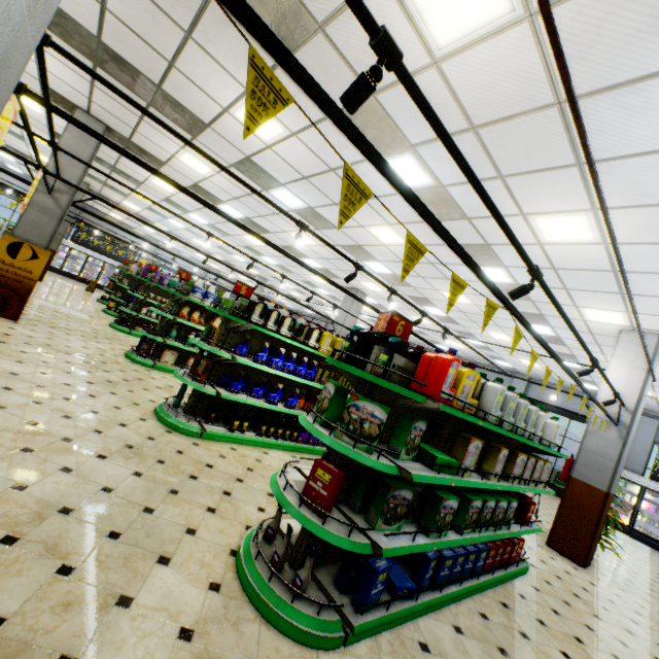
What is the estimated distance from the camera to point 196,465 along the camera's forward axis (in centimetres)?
418

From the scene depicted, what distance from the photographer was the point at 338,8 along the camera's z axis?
123 inches

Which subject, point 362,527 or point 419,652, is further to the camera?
point 419,652

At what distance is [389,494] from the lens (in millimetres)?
2768

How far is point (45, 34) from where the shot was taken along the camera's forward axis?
2533 millimetres

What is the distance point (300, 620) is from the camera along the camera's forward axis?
235 centimetres

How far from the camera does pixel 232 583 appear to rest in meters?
2.58

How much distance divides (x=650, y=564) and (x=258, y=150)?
1474 cm

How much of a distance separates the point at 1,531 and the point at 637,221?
6980mm

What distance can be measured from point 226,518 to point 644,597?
8276 mm

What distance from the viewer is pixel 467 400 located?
3158 millimetres

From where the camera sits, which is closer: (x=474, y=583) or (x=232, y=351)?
(x=474, y=583)

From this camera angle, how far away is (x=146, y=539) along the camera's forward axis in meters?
2.67

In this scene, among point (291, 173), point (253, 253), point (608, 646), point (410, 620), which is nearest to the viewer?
point (410, 620)

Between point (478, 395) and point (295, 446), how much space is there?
385 centimetres

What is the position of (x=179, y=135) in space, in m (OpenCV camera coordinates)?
(-1.47, -1.90, 3.23)

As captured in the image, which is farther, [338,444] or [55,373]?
[55,373]

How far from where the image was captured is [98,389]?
17.4 ft

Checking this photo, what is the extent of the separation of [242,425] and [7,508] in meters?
3.34

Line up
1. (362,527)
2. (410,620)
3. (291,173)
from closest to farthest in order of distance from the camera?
(362,527) < (410,620) < (291,173)

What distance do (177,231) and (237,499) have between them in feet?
57.2

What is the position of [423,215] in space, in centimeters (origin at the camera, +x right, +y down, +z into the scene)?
(55, -66, 191)

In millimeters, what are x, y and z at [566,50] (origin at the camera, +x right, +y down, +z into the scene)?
(1961, -2301, 2723)
